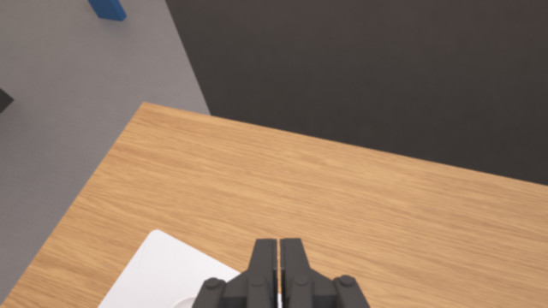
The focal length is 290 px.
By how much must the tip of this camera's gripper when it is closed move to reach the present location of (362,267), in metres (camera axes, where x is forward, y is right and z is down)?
(0.259, 0.116, 0.103)

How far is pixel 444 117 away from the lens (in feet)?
2.060

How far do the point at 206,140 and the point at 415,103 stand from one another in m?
0.439

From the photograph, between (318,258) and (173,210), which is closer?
(318,258)

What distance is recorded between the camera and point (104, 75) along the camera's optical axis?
1.766 meters

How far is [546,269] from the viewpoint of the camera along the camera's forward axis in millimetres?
373

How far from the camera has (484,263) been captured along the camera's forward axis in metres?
0.382

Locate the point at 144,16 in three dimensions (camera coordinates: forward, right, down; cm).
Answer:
(206.5, -91.3, -96.7)

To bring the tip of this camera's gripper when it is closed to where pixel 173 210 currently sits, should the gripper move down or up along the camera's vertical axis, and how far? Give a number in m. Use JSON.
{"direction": "down", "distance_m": 0.040}

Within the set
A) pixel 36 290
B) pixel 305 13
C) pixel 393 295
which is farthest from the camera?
pixel 305 13

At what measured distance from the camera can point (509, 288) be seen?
365 mm

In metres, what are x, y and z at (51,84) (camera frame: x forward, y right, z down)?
(1.759, -1.332, -0.418)

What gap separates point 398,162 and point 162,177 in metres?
0.385

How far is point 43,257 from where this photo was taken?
1.404 feet

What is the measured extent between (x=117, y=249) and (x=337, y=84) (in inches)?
20.25

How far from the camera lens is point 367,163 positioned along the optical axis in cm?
47.1

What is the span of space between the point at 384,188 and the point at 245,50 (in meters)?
0.409

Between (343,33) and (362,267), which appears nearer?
(362,267)

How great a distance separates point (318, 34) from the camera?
21.73 inches

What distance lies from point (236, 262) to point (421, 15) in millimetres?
472

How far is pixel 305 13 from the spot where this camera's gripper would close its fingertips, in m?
0.497

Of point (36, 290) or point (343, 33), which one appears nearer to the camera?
point (36, 290)

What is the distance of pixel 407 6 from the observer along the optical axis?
0.462 meters

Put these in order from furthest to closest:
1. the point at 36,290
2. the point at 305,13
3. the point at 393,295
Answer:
1. the point at 305,13
2. the point at 36,290
3. the point at 393,295

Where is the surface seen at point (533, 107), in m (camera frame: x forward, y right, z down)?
(0.543, 0.481, -0.086)

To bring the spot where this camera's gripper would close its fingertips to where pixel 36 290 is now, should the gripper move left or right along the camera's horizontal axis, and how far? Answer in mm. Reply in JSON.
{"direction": "left", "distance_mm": 329}

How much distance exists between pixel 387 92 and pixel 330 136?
22.2 centimetres
